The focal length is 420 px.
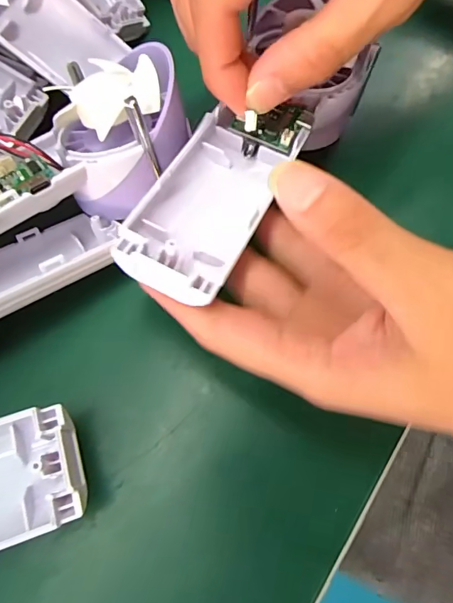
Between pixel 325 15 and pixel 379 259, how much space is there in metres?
0.092

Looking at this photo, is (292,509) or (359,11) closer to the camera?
(359,11)

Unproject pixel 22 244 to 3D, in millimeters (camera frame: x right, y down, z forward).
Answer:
(-95, -27, 196)

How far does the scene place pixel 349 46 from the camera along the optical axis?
15.1cm

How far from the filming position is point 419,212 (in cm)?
22.3

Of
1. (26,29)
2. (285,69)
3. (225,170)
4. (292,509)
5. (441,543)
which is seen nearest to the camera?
(285,69)

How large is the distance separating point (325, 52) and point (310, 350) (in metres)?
0.106

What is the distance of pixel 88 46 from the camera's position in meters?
0.227

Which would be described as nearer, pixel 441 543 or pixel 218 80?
pixel 218 80

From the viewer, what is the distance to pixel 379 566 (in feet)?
0.965

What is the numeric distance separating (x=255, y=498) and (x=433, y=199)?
280 millimetres

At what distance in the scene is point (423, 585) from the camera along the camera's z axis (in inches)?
11.62

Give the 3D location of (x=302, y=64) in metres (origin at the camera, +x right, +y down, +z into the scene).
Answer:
(0.028, -0.086, 0.154)

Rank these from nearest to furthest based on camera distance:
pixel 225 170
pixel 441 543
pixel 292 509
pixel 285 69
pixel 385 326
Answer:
pixel 385 326, pixel 285 69, pixel 225 170, pixel 441 543, pixel 292 509

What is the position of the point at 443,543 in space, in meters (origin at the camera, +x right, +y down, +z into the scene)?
(0.150, 0.168, 0.293)

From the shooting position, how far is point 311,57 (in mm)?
152

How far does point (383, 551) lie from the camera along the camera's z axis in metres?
0.293

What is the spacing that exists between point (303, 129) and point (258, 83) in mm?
34

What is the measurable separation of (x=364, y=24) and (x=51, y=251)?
15.9 cm

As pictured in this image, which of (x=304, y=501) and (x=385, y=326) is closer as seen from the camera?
(x=385, y=326)

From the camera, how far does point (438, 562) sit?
291mm

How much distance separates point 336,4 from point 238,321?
0.117 meters

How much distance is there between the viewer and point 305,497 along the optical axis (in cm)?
36.7
